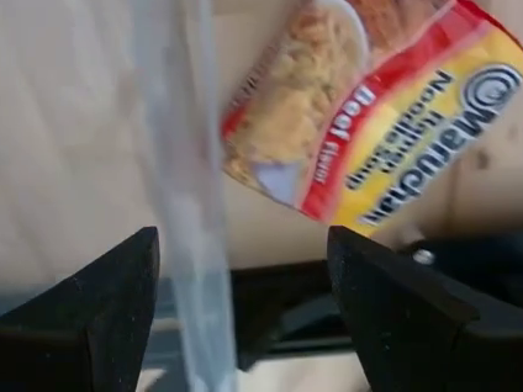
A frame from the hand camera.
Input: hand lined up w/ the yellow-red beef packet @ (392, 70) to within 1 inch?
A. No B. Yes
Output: A
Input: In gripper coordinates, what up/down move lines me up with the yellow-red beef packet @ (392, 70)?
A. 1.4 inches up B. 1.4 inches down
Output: A
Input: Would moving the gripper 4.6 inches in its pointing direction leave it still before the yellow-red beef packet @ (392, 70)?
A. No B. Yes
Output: A
